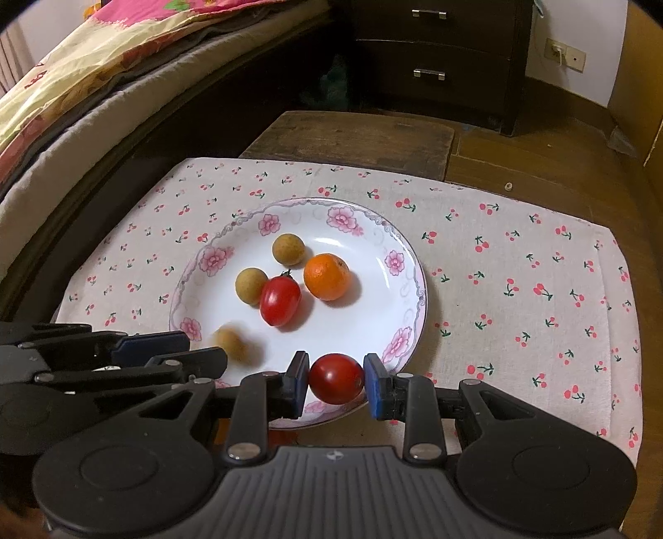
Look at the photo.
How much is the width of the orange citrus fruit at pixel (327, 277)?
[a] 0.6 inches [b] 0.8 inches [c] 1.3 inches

[c] 1.3 inches

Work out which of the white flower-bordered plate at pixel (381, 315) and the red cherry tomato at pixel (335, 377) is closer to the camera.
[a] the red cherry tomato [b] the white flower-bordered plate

[a] the red cherry tomato

